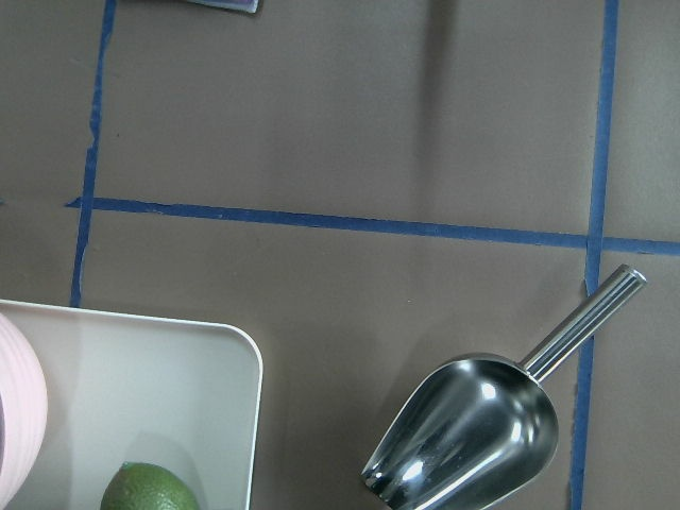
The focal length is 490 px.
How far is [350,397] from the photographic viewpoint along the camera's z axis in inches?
15.08

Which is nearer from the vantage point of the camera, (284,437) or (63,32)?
(284,437)

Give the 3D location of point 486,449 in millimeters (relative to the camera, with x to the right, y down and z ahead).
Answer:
(101, 138, 344)

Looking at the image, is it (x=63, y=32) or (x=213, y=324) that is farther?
(x=63, y=32)

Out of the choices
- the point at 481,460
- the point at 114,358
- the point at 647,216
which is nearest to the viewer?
the point at 481,460

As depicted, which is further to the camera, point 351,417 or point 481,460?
point 351,417

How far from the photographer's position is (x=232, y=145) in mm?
400

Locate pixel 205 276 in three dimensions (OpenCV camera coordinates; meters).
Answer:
(-0.110, 0.019, 0.397)

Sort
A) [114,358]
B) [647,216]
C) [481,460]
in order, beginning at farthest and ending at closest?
[114,358]
[647,216]
[481,460]

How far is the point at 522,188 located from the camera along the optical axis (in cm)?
37.8

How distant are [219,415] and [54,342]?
150 mm

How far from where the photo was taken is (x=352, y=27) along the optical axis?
395 mm

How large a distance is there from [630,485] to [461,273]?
0.652 feet

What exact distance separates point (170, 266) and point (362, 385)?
182 millimetres

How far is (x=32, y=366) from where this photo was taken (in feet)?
1.19

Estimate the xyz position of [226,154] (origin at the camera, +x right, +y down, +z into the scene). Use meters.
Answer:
(-0.093, -0.080, 0.400)

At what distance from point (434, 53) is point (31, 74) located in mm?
339

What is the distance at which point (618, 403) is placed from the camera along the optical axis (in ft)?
1.20

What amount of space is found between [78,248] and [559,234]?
1.267 feet

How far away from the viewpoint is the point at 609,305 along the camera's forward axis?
31.7cm

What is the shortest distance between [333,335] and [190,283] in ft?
0.40

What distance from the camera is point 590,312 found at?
12.63 inches

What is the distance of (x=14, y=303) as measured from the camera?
1.318ft
